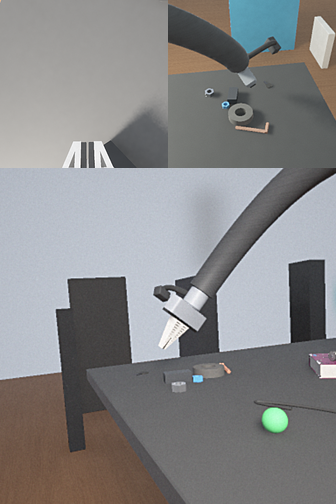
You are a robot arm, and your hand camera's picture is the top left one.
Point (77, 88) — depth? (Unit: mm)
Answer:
Its depth is about 204 millimeters.
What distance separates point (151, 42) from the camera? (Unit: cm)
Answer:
Estimated at 17.6 centimeters.
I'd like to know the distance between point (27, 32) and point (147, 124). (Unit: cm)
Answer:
Best guess: 11.0 centimeters.
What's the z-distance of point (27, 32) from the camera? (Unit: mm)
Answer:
The depth is 220 millimeters.
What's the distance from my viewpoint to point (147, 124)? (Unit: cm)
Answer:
Its depth is about 18.2 centimeters.
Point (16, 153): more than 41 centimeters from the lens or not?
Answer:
No
